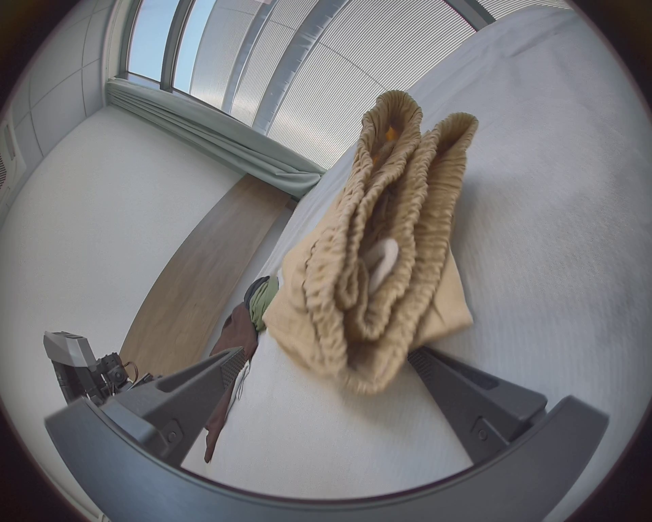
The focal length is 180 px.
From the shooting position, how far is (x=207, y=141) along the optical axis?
0.951m

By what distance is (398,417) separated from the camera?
65mm

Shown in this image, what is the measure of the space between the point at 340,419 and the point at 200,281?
98.0 centimetres

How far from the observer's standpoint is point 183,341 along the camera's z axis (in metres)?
0.663

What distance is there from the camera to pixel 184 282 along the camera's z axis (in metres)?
0.762

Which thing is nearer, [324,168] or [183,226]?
[183,226]

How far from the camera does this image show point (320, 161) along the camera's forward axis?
43.26 inches

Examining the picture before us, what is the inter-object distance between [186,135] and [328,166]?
43.77 inches

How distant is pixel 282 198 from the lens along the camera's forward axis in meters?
1.267

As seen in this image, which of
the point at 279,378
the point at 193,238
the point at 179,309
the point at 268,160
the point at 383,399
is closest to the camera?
the point at 383,399

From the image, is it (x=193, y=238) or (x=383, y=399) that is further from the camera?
(x=193, y=238)

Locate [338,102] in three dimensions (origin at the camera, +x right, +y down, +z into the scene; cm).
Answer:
(7.2, -88.9, 77.5)

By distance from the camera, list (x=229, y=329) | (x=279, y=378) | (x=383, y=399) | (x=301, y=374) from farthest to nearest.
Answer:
(x=229, y=329) → (x=279, y=378) → (x=301, y=374) → (x=383, y=399)

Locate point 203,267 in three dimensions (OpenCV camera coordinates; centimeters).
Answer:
(-66.1, 3.0, 84.1)

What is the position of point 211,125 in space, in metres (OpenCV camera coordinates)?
(-0.764, -0.912, 0.870)

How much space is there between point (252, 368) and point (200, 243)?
2.854 ft

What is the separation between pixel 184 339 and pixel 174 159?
1.254 meters

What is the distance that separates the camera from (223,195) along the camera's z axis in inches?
42.12

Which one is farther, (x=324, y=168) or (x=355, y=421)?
(x=324, y=168)

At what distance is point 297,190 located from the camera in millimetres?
1146

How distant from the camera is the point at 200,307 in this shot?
76.5cm

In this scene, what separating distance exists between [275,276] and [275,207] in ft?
2.794

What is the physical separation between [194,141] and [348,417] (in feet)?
5.319
